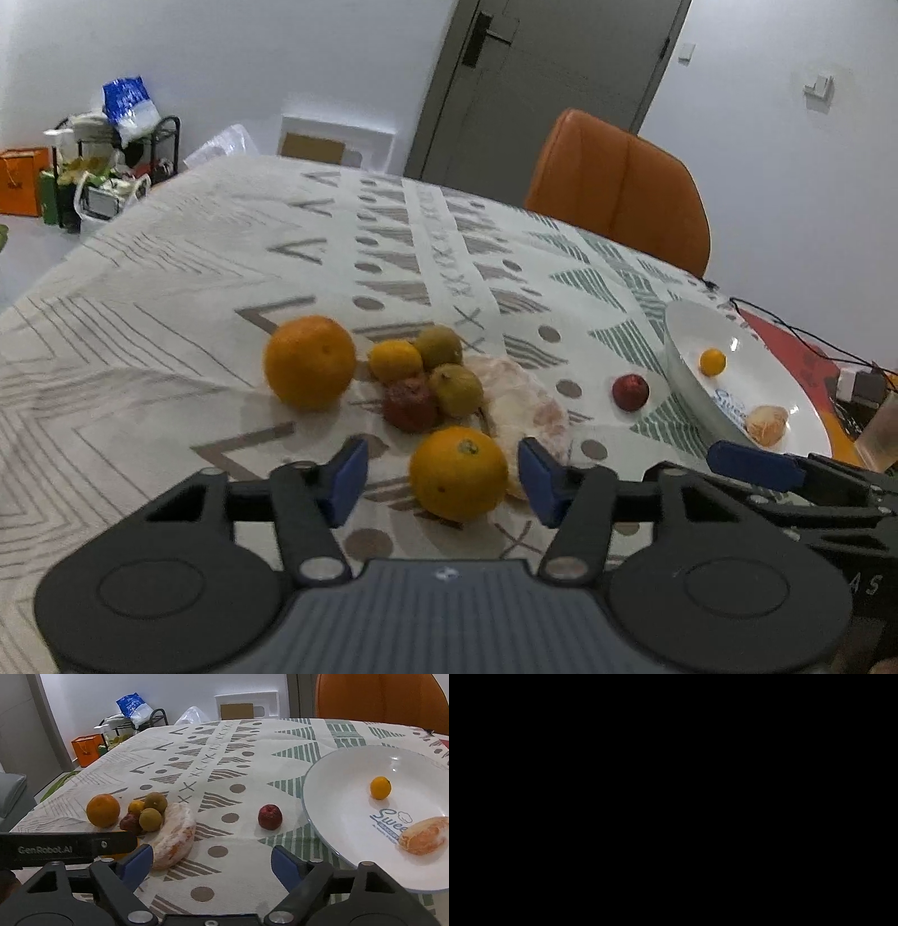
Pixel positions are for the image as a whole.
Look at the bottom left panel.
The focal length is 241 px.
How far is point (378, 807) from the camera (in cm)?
20.8
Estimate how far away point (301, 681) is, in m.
1.426
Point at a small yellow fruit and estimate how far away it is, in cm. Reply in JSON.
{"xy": [380, 787], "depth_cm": 20.8}
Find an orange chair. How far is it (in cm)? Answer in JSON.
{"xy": [382, 684], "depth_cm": 55.0}
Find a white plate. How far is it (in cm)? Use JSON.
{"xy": [343, 810], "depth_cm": 21.6}
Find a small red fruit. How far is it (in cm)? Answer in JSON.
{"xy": [269, 816], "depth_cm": 22.1}
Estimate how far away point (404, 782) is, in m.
0.216
